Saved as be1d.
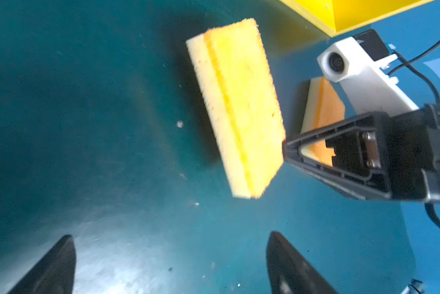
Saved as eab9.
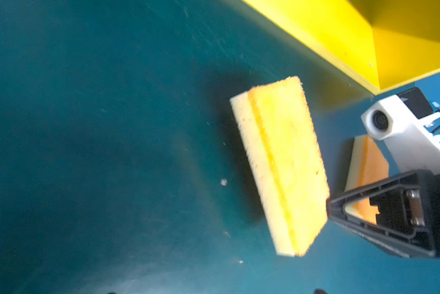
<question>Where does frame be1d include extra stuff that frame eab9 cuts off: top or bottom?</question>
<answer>Bottom</answer>
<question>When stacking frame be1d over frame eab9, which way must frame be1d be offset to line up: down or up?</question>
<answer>Down</answer>
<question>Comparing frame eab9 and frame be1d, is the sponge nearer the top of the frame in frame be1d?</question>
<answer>Yes</answer>
